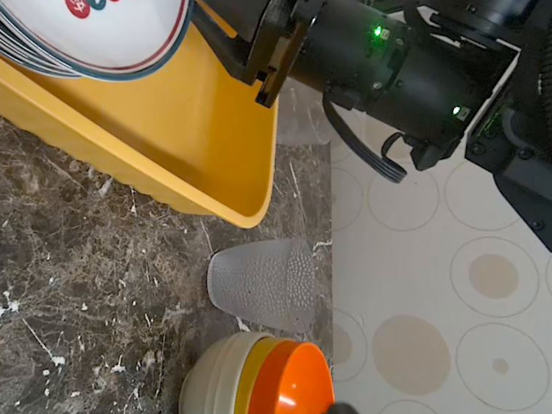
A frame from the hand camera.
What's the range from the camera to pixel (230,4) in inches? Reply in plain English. Pixel (230,4) is at a depth of 11.4 inches.
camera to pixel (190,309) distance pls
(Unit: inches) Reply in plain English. The z-distance from the camera to pixel (190,309) is 16.6 inches.
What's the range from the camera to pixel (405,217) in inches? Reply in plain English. The distance between the lens and pixel (405,217) is 33.3 inches.
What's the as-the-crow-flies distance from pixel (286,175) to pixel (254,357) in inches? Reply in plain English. Measured in 3D, the distance from pixel (286,175) to pixel (254,357) is 12.0 inches.
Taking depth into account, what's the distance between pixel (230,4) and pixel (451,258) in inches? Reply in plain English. Straight-line distance, pixel (230,4) to pixel (451,258): 24.5 inches.
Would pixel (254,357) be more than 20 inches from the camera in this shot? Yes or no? No.
